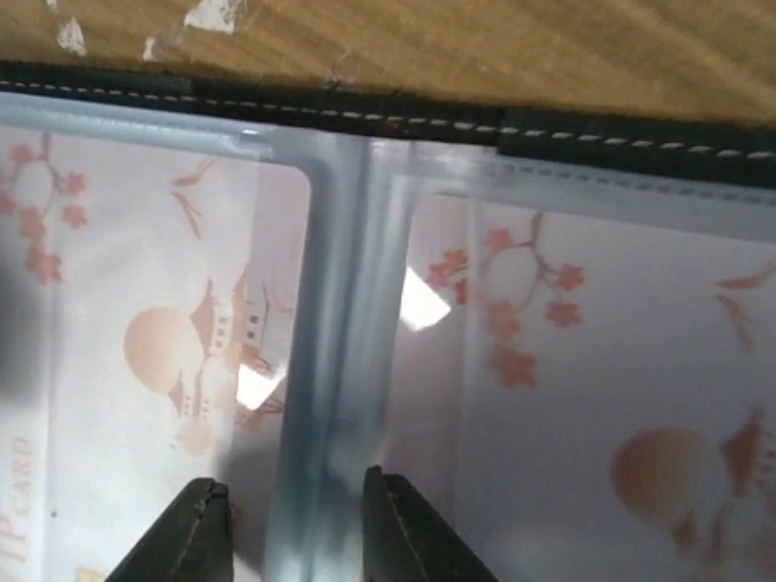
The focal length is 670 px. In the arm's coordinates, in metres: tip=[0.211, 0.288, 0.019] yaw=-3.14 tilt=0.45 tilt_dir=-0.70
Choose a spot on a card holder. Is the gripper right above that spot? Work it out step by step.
Card holder: at (555, 315)
Where the gripper would land: (303, 507)
Gap right in the picture ≈ 0.033 m
Gap up in the picture ≈ 0.031 m
Picture right, in the arm's axes = (cos(yaw), sin(yaw)) = (cos(-3.14), sin(-3.14)) = (-1.000, -0.002)
Picture up, in the arm's axes = (-sin(yaw), cos(yaw)) = (0.002, -1.000)
Move = gap right · picture right + gap up · picture up = 0.033 · (-1.000, -0.002) + 0.031 · (0.002, -1.000) = (-0.033, -0.031) m
Target = tip + move = (0.211, 0.288) + (-0.033, -0.031) = (0.178, 0.257) m
Length of the move = √((-0.033)² + (-0.031)²) = 0.045 m
Lined up (within 0.02 m)? 0.045 ≥ 0.02, so no
